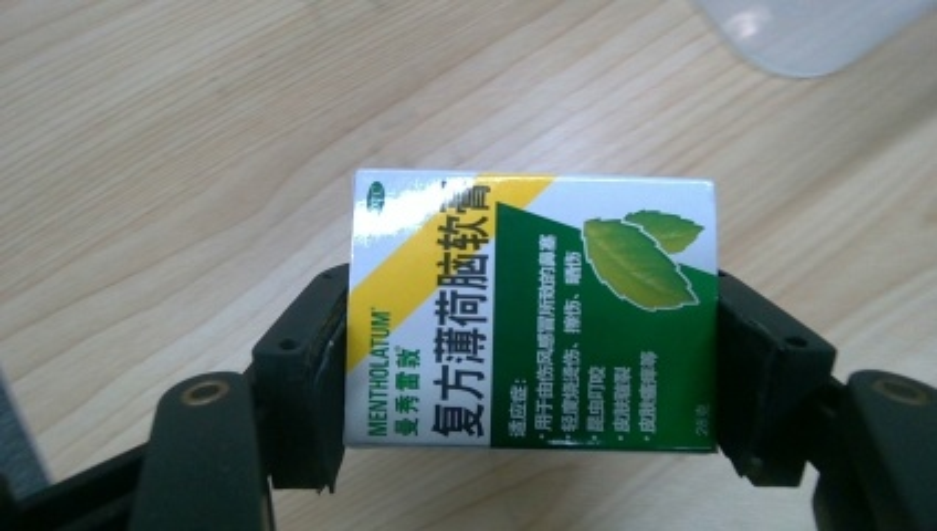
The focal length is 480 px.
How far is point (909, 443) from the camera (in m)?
0.05
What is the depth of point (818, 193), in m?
0.15
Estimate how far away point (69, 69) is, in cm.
16.4
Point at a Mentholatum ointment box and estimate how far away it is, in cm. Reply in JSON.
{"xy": [531, 295], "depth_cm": 8.2}
